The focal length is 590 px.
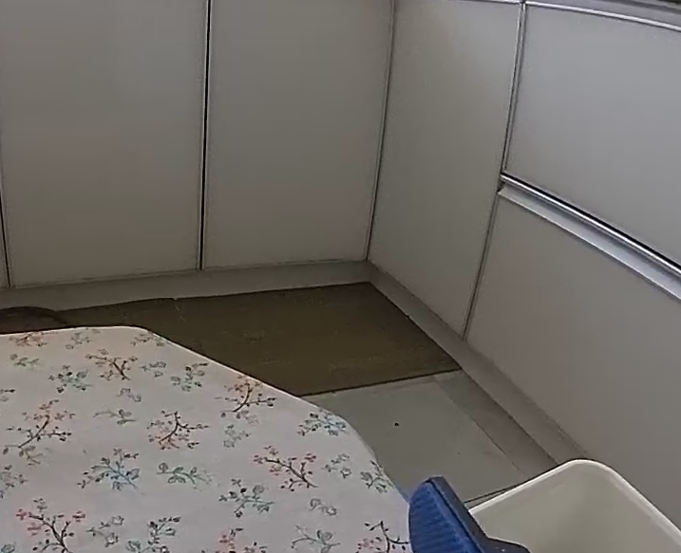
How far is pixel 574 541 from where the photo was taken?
0.54m

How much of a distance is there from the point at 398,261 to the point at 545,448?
522 millimetres

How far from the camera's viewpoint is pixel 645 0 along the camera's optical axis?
2.149ft

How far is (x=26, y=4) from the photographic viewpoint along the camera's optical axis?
2.763ft

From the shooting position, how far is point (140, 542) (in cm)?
37.2

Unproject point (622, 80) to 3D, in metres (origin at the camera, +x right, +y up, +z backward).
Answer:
(0.405, 0.274, -0.720)

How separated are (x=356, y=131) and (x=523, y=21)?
0.48 m

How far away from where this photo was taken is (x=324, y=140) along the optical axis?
1.23 meters

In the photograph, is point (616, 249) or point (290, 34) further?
point (290, 34)

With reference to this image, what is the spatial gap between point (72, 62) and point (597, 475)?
1013mm

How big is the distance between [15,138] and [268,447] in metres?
0.79

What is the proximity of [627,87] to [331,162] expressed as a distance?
688 millimetres

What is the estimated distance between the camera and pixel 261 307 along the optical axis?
1282 mm

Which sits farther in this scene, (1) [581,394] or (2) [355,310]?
(2) [355,310]

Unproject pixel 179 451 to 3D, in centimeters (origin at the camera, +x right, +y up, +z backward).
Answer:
(-13.4, -14.9, -46.9)

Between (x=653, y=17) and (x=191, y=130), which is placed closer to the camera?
(x=653, y=17)

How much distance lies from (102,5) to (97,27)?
0.139ft

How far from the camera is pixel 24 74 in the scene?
0.89 metres

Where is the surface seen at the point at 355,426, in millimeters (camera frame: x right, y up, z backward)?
(30, -247, -959)

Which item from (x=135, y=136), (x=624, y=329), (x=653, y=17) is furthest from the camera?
(x=135, y=136)

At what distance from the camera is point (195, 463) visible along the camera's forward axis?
1.509 feet

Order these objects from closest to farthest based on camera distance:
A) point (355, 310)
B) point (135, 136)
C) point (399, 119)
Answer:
point (135, 136) → point (399, 119) → point (355, 310)

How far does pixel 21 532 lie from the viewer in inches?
13.85
